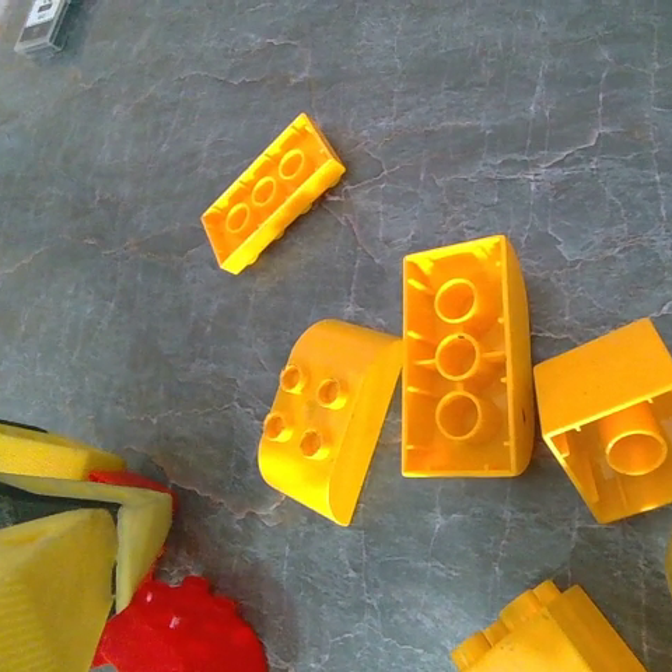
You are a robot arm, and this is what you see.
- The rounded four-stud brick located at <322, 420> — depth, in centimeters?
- Roughly 16.8 cm from the viewpoint.
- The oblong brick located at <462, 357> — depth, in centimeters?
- Roughly 15.2 cm from the viewpoint.
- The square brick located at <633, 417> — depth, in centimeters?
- Roughly 12.0 cm from the viewpoint.
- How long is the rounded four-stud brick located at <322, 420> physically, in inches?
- around 2.4 in
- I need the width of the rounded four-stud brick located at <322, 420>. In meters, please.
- 0.036 m
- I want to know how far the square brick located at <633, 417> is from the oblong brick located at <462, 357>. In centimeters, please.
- My estimate is 4.8 cm.
